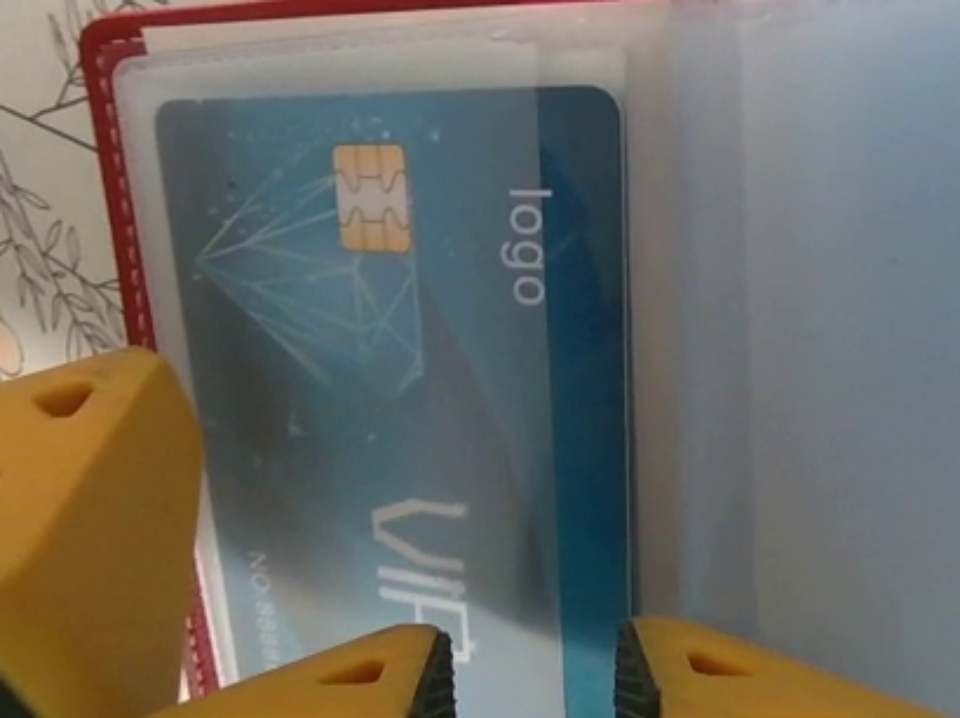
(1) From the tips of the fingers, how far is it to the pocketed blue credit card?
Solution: about 4.4cm
